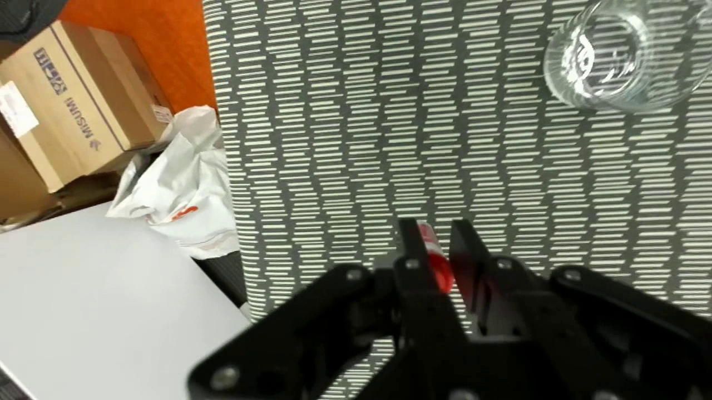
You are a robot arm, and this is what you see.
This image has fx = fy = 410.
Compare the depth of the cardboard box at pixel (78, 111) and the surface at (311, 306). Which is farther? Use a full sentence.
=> Depth comparison of the cardboard box at pixel (78, 111) and the surface at (311, 306): the farther is the cardboard box at pixel (78, 111).
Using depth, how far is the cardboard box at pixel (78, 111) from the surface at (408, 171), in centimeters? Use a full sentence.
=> The straight-line distance between the cardboard box at pixel (78, 111) and the surface at (408, 171) is 79.8 cm.
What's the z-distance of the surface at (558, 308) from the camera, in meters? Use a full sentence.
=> The depth of the surface at (558, 308) is 0.098 m.
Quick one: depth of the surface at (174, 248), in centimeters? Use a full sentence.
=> Looking through the camera, the surface at (174, 248) is about 100.9 cm away.
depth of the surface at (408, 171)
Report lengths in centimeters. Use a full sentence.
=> From the viewpoint of this photo, the surface at (408, 171) is 37.9 cm away.
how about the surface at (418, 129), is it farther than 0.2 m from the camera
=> Yes
